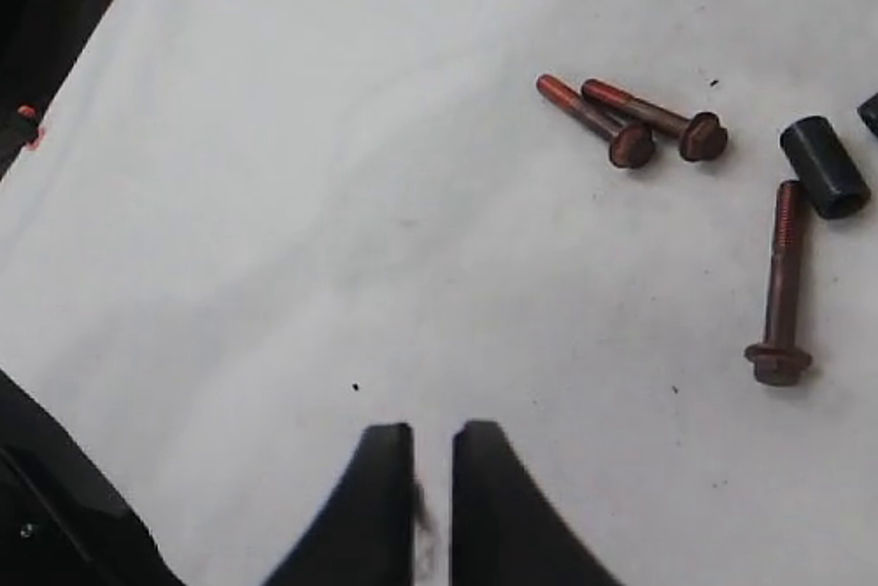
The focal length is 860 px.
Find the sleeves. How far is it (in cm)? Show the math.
Location: (822, 165)
Opposite edges: (798, 119), (850, 215)
Size in the image = √((850 − 798)² + (215 − 119)²) = 109 px
Real size ≈ 3.8 cm
Distance = focal length × real size / size in the image = 860 × 3.8 / 109 = 30.0 cm
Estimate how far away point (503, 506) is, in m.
0.09
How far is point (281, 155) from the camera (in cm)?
50.3
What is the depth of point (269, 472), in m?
0.41
